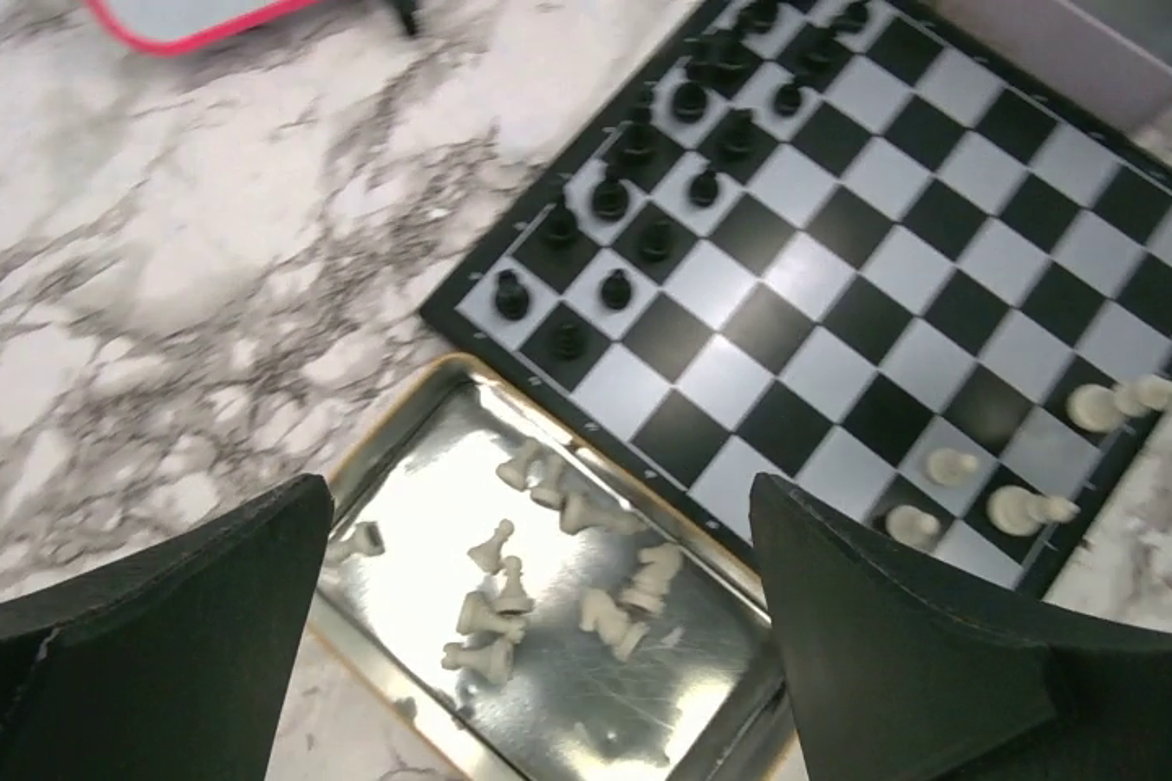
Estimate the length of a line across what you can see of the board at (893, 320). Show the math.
Real size ≈ 27.9 cm
Opposite edges: (593, 121), (1122, 473)
Apparent size = √((1122 - 593)² + (473 - 121)²) = 635 px
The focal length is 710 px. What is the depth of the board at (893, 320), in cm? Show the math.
Depth = focal length · real size / apparent size = 710 · 27.9 / 635 = 31.2 cm
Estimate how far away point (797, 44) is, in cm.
34.0
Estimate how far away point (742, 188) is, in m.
0.324
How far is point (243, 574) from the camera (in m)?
0.108
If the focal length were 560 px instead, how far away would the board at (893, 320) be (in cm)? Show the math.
Depth = focal length · real size / apparent size = 560 · 27.9 / 635 = 24.6 cm
